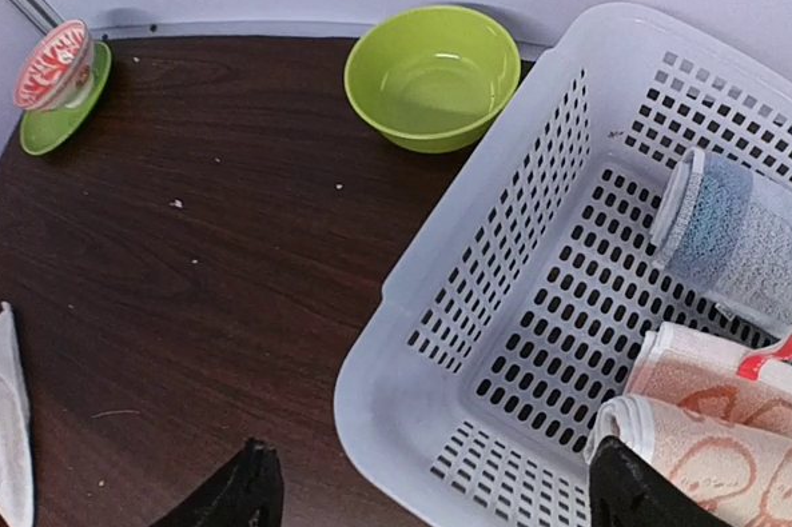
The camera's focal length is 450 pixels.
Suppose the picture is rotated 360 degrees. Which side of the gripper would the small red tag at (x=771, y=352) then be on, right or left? right
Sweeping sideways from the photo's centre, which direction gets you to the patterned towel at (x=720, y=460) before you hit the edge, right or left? right
